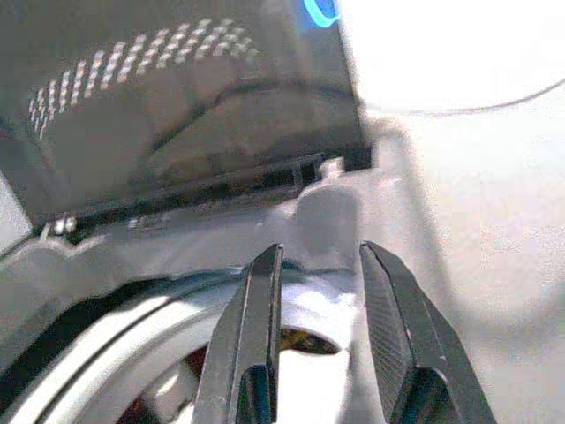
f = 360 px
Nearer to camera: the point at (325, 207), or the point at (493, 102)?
the point at (325, 207)

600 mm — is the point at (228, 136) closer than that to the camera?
yes

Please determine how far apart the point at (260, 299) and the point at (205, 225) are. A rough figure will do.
291 mm

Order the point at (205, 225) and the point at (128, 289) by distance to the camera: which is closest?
the point at (205, 225)

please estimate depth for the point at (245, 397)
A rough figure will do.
66 mm

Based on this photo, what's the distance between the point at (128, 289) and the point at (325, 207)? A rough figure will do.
300 mm

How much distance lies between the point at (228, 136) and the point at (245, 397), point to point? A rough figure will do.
307 mm

